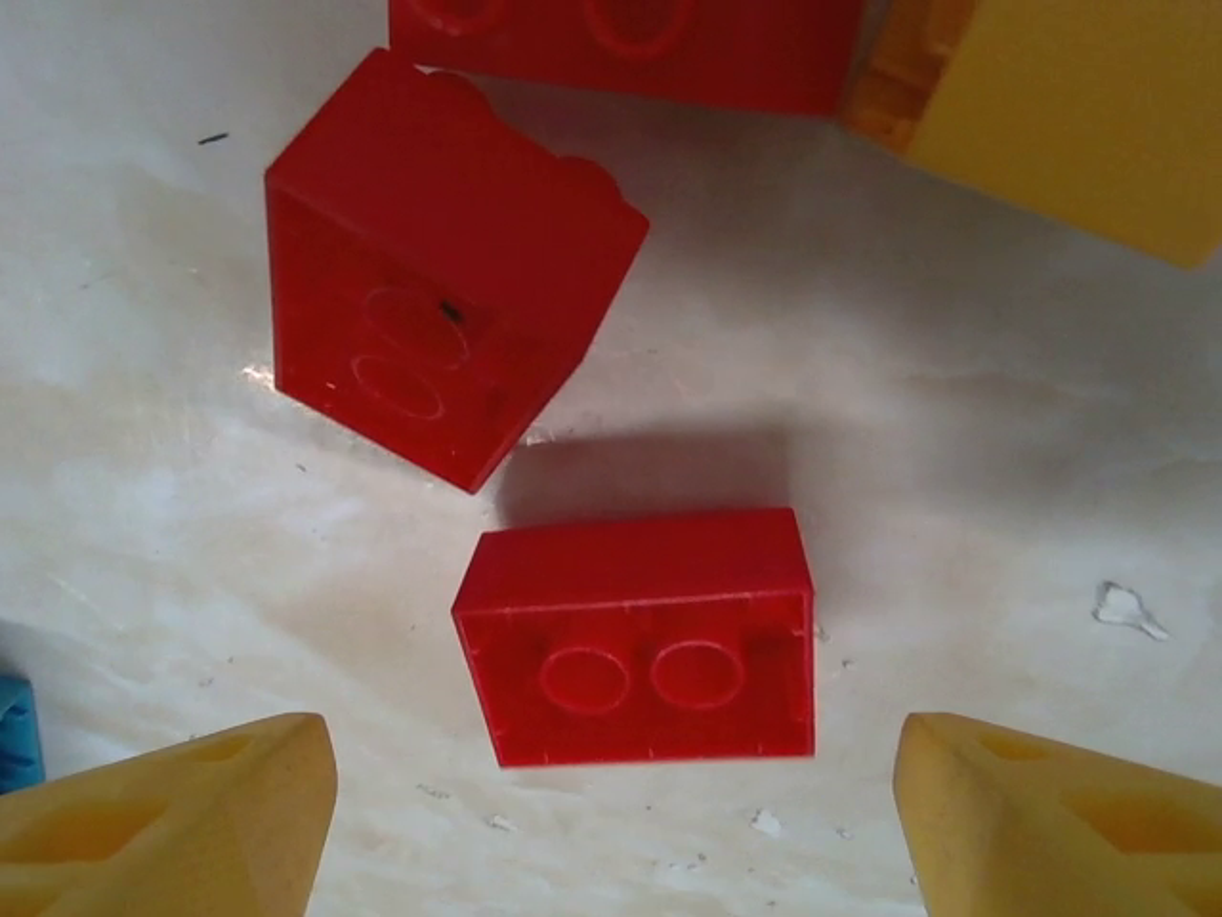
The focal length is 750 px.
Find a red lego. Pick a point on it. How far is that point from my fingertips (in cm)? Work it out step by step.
Where the fingertips would meet: at (616, 750), depth ≈ 9.3 cm
Red lego: at (640, 640), depth ≈ 10.4 cm
Ahead = object depth - fingertip depth = 10.4 - 9.3 = 1.1 cm
Right of the fingertips ≈ 0.3 cm
Down from the fingertips ≈ -1.1 cm
Distance = √(ahead² + right² + down²) = √(1.1² + 0.3² + (-1.1)²) = 1.6 cm
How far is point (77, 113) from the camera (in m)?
0.10
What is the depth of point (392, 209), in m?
0.07
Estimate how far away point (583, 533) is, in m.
0.11
